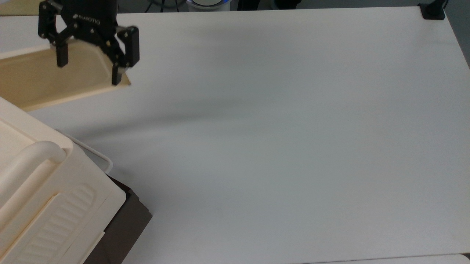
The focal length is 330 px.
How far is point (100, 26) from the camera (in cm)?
47.5
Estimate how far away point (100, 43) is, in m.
0.484
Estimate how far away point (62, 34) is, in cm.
48.8
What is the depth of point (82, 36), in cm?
49.0
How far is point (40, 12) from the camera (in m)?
0.478
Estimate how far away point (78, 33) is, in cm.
48.8
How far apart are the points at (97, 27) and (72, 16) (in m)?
0.038
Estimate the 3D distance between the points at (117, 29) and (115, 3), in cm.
3.6
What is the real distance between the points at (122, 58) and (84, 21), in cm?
7.2
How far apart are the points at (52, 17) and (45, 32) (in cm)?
2.5
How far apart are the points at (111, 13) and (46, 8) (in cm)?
9.9
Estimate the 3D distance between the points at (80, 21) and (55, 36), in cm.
5.3
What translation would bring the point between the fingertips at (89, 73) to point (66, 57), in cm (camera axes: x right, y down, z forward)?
-3.7, -2.6, -0.2
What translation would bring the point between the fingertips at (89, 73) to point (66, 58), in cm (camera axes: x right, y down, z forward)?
-3.7, -2.6, -0.2
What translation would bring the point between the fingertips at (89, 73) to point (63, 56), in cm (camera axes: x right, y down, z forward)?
-3.7, -2.6, -1.2
